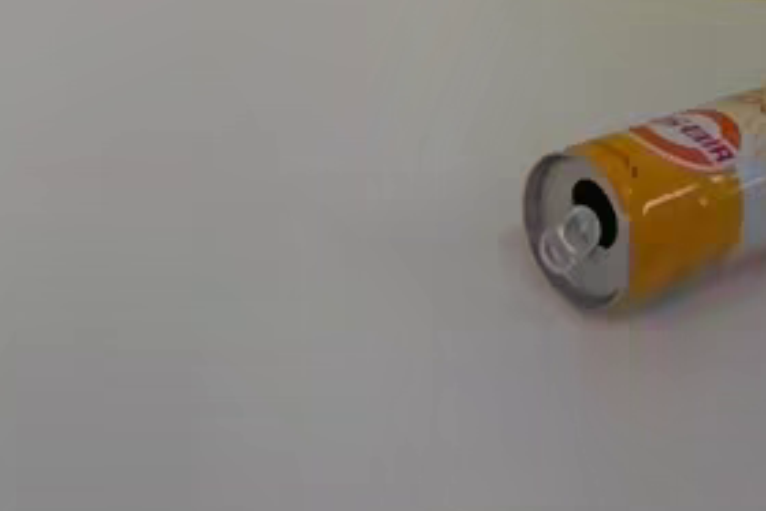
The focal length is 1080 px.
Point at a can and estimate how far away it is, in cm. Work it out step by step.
Position in the image: (663, 206)
Opposite edges: (703, 107), (751, 252)
Size in the image = √((751 - 703)² + (252 - 107)²) = 153 px
Physical size ≈ 4.9 cm
Distance from the camera = focal length · physical size / size in the image = 1080 · 4.9 / 153 = 34.6 cm
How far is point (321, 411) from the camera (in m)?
0.314
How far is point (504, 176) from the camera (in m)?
0.406
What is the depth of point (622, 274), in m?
0.326
